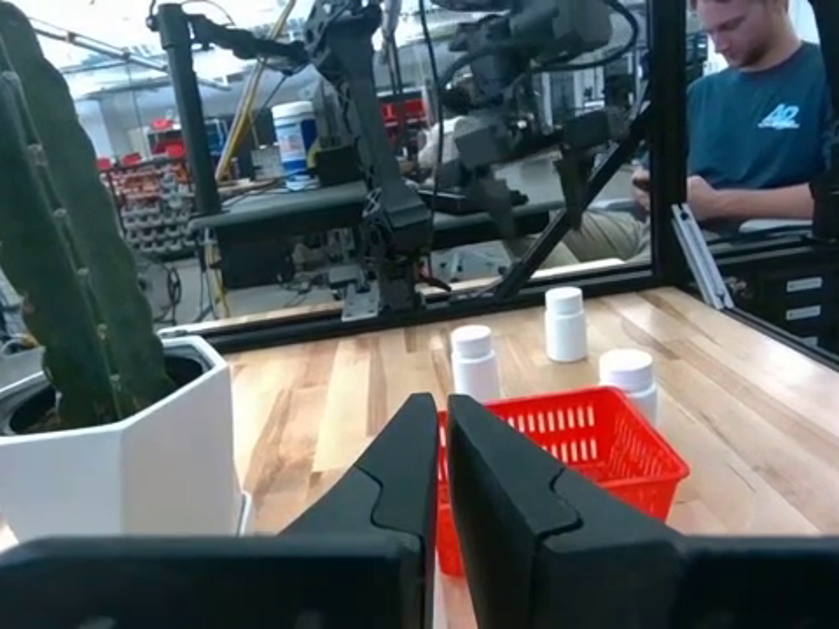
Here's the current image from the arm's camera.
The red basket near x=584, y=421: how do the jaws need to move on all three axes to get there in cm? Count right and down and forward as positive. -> (+13.2, +15.7, +27.0)
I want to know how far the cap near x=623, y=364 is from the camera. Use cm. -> 41.2
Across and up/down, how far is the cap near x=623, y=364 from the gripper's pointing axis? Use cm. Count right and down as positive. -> (+15.9, +11.5)
